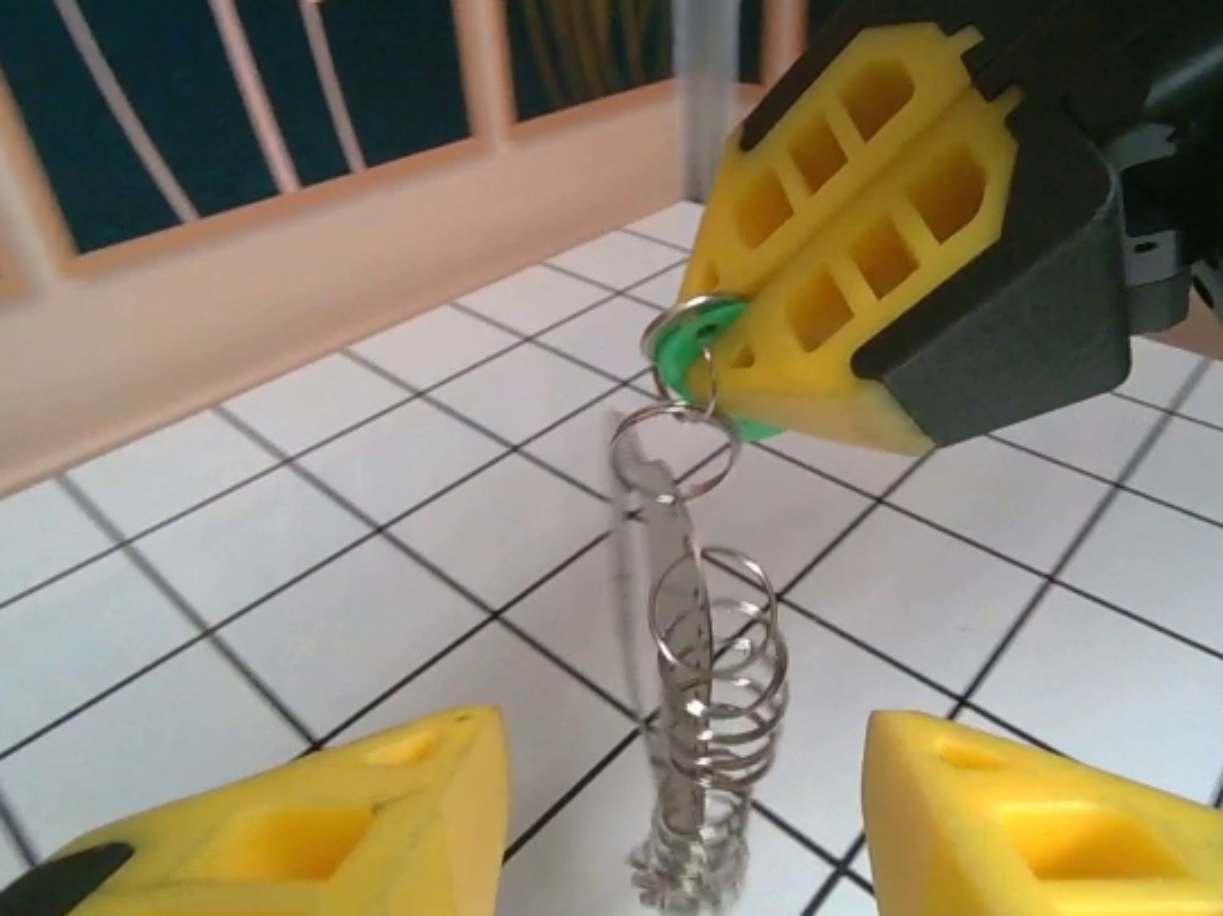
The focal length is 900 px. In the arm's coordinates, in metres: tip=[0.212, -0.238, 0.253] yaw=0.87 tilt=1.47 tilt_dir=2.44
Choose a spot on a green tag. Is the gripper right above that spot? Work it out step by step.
Green tag: pixel (679, 347)
Going straight down, the gripper lands: below the image
Offset right in the image ≈ 0.000 m
Offset up in the image ≈ 0.064 m
Image right, in the arm's axes = (cos(yaw), sin(yaw)) = (cos(0.87), sin(0.87)) = (0.645, 0.764)
Image up, in the arm's axes = (-sin(yaw), cos(yaw)) = (-0.764, 0.645)
Move = offset right × image right + offset up × image up = 0.000 × (0.645, 0.764) + 0.064 × (-0.764, 0.645) = (-0.049, 0.041) m
Goal = tip + move = (0.212, -0.238) + (-0.049, 0.041) = (0.163, -0.197) m
Distance to move = √((-0.049)² + 0.041²) = 0.064 m
Lined up (within 0.02 m)? 0.064 ≥ 0.02, so no
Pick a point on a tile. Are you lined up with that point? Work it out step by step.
Tile: pixel (191, 727)
Going straight down, the gripper lands: below the image
Offset right in the image ≈ -0.217 m
Offset up in the image ≈ 0.197 m
Image right, in the arm's axes = (cos(yaw), sin(yaw)) = (cos(0.87), sin(0.87)) = (0.645, 0.764)
Image up, in the arm's axes = (-sin(yaw), cos(yaw)) = (-0.764, 0.645)
Move = offset right × image right + offset up × image up = -0.217 × (0.645, 0.764) + 0.197 × (-0.764, 0.645) = (-0.290, -0.039) m
Goal = tip + move = (0.212, -0.238) + (-0.290, -0.039) = (-0.078, -0.277) m
Distance to move = √((-0.290)² + (-0.039)²) = 0.293 m
Lined up (within 0.02 m)? 0.293 ≥ 0.02, so no
